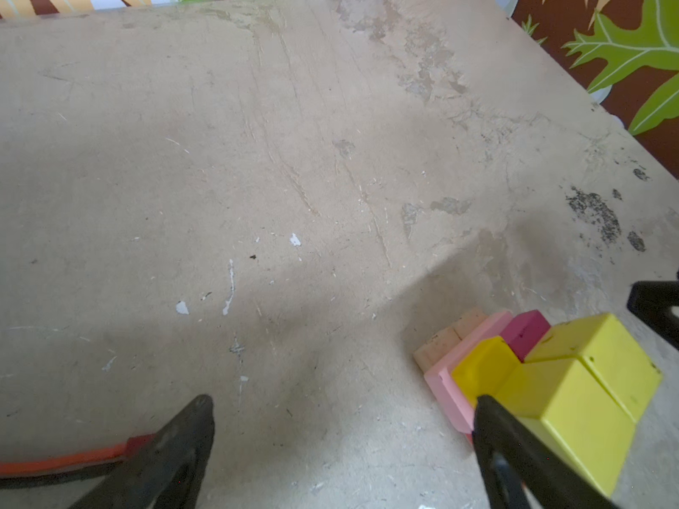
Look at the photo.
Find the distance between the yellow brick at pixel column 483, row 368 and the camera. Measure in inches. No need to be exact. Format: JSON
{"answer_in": 5}
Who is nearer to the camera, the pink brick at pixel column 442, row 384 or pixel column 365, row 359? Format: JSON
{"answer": "pink brick at pixel column 442, row 384"}
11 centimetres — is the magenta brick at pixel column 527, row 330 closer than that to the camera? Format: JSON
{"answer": false}
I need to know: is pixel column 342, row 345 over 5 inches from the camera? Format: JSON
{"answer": true}
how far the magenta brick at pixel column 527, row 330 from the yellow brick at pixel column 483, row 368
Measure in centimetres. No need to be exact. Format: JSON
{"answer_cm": 3}
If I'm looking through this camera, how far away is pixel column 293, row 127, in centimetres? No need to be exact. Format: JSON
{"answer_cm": 22}
